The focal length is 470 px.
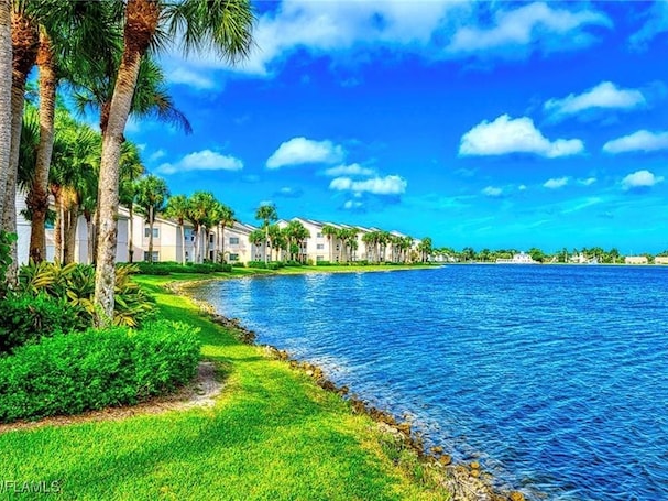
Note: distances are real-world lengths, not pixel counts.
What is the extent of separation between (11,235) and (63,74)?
316 inches

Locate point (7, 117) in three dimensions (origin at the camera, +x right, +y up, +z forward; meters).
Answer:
(-5.43, 2.21, 7.78)

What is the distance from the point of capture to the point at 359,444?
26.3ft

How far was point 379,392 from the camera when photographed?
13.1m

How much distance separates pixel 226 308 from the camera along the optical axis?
30426 millimetres

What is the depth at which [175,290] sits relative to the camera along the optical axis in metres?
40.0

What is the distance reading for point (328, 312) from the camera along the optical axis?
30.9m

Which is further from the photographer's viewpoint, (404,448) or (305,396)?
(305,396)

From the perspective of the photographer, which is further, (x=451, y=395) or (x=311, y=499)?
(x=451, y=395)

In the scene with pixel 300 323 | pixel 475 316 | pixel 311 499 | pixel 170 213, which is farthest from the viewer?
pixel 170 213

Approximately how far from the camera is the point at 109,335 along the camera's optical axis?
8.71 m

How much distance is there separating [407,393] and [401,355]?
16.9 ft

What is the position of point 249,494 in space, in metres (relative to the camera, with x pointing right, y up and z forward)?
(-1.02, -2.95, 5.68)

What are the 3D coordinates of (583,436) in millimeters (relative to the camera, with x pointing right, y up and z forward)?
(5532, -4122, 10475)

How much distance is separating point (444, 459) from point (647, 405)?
757 cm

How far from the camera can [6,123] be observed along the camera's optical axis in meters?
7.74

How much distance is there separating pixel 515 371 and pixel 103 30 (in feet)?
52.9

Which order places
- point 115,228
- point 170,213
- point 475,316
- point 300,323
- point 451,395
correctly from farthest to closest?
point 170,213 → point 475,316 → point 300,323 → point 451,395 → point 115,228

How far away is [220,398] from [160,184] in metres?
54.9

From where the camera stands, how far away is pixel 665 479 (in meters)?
8.56

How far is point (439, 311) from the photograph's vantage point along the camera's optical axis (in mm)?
34000

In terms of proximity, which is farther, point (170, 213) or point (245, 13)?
point (170, 213)

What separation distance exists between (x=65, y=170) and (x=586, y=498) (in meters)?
29.1
